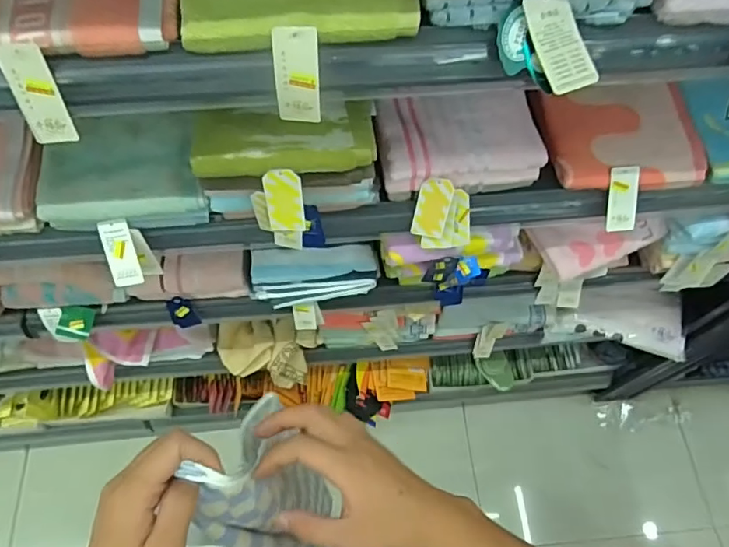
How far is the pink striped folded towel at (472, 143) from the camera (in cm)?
62.6
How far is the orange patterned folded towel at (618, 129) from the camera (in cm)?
66.3
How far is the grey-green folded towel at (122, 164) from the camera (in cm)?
62.3
